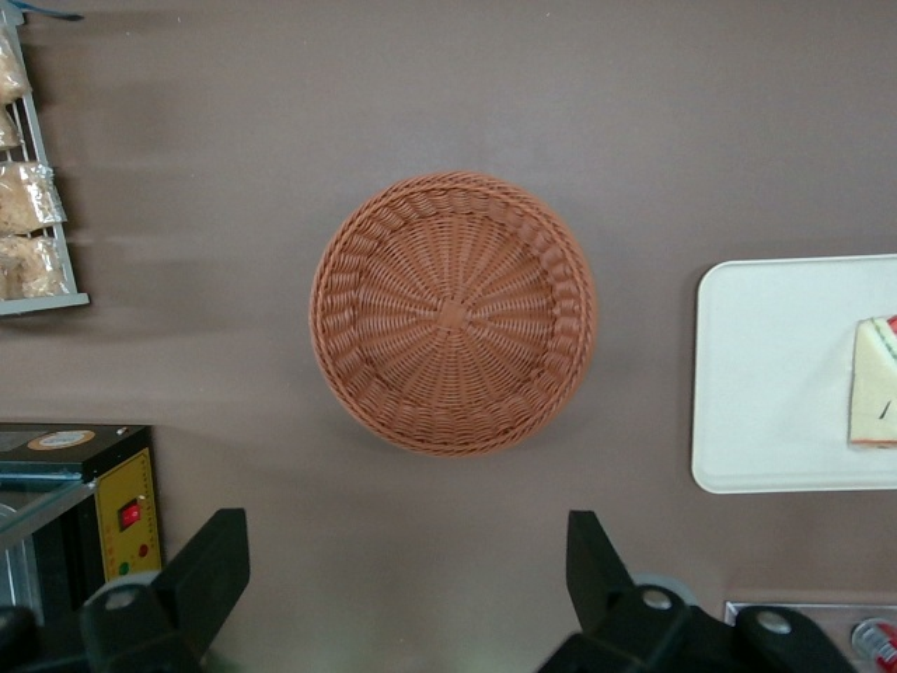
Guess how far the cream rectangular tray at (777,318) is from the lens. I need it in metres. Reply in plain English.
Relative to the camera, the cream rectangular tray at (777,318) sits at a depth of 0.592 metres.
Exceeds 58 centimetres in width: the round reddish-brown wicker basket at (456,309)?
no
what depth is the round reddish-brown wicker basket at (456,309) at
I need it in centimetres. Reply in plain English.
In this image, the depth of the round reddish-brown wicker basket at (456,309) is roughly 59.5 centimetres.
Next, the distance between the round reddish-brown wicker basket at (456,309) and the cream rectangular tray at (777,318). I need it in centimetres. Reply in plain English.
The straight-line distance between the round reddish-brown wicker basket at (456,309) and the cream rectangular tray at (777,318) is 35.2 centimetres.
